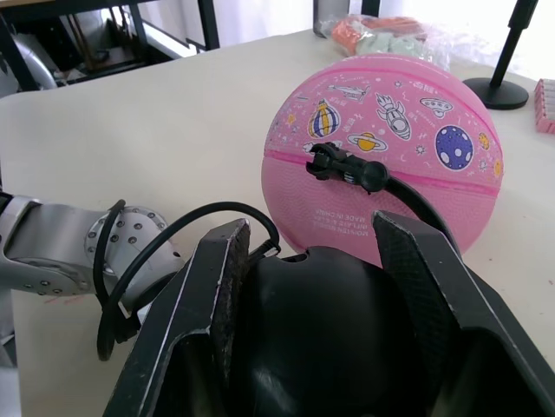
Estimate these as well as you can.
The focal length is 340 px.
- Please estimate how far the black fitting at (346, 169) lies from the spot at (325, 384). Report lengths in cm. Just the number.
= 13.2
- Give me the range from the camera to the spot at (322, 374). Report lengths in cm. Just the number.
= 6.1
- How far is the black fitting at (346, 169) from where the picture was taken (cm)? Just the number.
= 17.9
